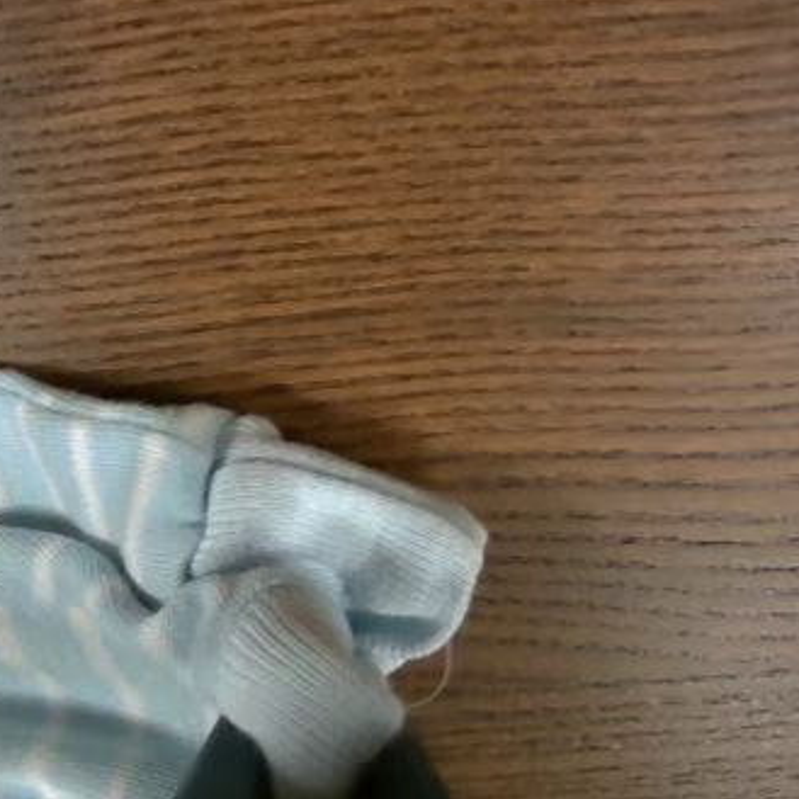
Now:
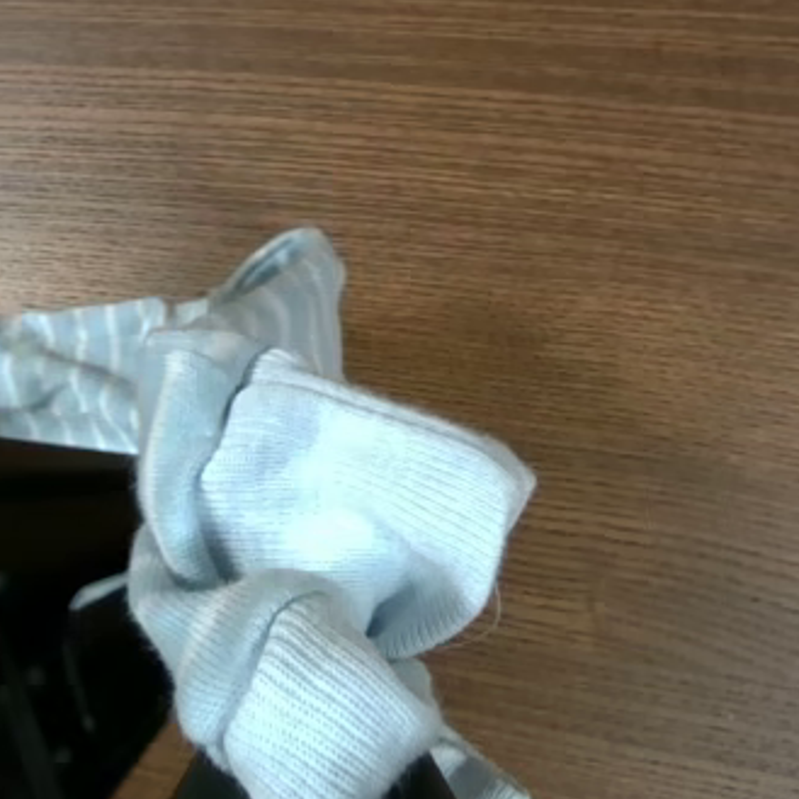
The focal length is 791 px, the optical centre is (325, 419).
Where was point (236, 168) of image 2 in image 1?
out of view
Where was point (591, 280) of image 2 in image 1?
out of view
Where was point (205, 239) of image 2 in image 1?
out of view
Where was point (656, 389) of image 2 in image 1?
[342, 148]
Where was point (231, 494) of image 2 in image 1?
moved
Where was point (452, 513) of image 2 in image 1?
moved
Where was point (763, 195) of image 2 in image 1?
out of view
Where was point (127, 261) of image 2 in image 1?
out of view
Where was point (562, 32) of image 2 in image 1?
out of view
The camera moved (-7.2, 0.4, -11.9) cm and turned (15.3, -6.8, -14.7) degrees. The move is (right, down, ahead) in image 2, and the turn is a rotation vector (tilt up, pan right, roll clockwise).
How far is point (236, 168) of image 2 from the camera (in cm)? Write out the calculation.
In image 1: out of view, so can't triangulate
Depth ≈ 23.0 cm
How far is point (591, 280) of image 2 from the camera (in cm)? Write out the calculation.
In image 1: out of view, so can't triangulate
Depth ≈ 21.4 cm
